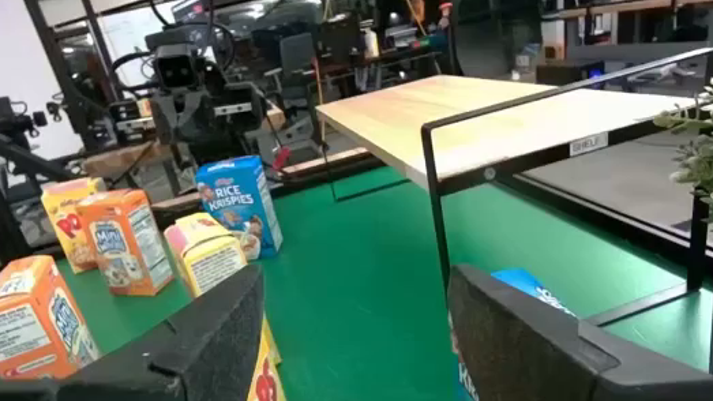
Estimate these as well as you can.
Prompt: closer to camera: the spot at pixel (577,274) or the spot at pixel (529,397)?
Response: spot at pixel (529,397)

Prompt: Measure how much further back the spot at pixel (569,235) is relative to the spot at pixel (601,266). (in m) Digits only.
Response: 0.06

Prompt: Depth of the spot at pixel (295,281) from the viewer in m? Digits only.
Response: 0.46

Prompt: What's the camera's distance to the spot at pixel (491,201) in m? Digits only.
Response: 0.58

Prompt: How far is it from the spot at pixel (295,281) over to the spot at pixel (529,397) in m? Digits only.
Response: 0.40

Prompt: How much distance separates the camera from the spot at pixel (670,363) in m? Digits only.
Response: 0.06

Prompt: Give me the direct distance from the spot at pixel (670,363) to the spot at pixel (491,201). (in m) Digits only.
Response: 0.53

